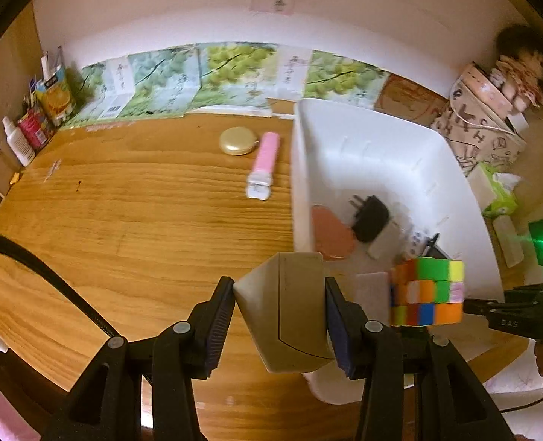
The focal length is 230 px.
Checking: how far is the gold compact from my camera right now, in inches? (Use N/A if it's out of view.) roughly 12.2 inches
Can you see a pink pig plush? nope
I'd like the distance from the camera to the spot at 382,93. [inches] roughly 15.6 inches
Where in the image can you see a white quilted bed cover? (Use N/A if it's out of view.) N/A
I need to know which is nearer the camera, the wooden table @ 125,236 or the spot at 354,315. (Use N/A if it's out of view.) the spot at 354,315
